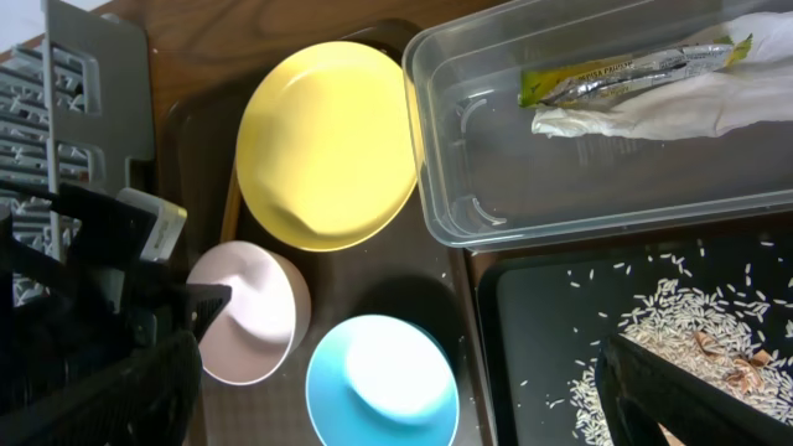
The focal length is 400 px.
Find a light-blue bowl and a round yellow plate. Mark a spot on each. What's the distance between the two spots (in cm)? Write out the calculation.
Light-blue bowl: pixel (381, 385), depth ≈ 33.9 cm
Round yellow plate: pixel (326, 171), depth ≈ 37.1 cm
Gap in the image plane ≈ 19.2 cm
Depth gap = 37.1 − 33.9 = 3.2 cm
Total distance = √(gap in the image plane² + depth gap²) = √(19.2² + 3.2²) = 19.5 cm
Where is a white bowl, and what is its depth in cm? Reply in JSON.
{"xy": [254, 335], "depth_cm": 38.4}
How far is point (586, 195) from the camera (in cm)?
29.7
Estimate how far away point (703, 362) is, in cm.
26.5
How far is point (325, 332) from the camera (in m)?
0.362
